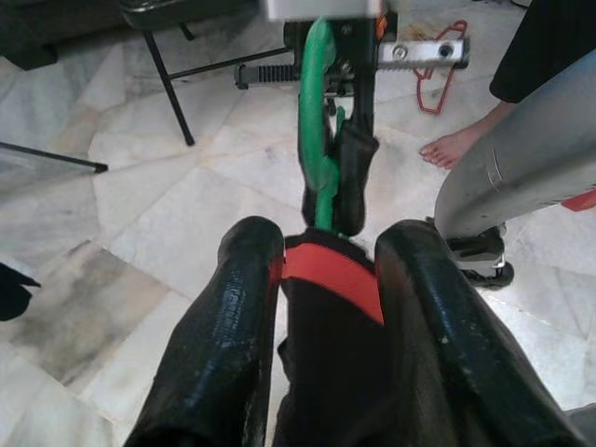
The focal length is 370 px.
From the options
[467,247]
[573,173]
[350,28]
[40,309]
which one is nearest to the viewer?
[350,28]

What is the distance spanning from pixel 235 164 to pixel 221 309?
0.947 metres

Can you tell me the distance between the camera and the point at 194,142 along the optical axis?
102.3 centimetres

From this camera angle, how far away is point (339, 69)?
181 mm

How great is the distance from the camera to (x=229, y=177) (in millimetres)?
969

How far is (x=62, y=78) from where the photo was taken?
1193 millimetres

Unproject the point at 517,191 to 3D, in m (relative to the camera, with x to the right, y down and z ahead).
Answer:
(0.184, -0.028, 0.314)

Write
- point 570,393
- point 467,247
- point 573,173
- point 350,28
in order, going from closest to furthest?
point 350,28 → point 573,173 → point 467,247 → point 570,393

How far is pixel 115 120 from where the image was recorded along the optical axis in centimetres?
109.3

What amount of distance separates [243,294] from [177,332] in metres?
0.013

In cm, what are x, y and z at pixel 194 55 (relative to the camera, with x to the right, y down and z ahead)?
(-32.7, -52.6, 115.6)

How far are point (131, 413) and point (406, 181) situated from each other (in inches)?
31.46

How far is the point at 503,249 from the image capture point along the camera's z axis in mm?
438

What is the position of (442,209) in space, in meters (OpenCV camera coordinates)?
(0.160, -0.017, 0.417)

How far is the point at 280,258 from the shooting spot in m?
0.097

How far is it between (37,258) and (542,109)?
1.113m

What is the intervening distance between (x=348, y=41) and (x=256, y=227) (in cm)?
12.0

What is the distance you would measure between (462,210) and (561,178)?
11.2cm

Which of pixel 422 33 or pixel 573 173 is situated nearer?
pixel 573 173

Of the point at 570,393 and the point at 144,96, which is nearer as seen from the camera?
the point at 570,393

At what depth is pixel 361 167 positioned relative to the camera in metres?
0.190

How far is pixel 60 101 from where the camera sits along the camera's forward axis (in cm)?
115.7

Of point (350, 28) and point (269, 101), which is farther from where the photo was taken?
point (269, 101)
